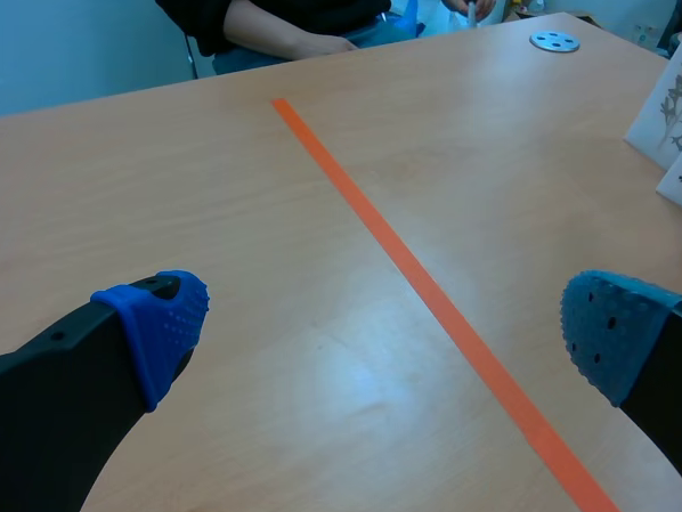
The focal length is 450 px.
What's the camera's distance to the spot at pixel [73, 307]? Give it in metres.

About 0.34 m

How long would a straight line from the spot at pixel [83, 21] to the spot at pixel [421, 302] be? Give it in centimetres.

About 96 cm

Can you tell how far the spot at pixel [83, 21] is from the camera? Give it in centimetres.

About 92 cm

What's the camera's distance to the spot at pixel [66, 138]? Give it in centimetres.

About 48 cm

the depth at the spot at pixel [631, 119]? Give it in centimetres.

About 53 cm

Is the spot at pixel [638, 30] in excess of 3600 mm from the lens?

No

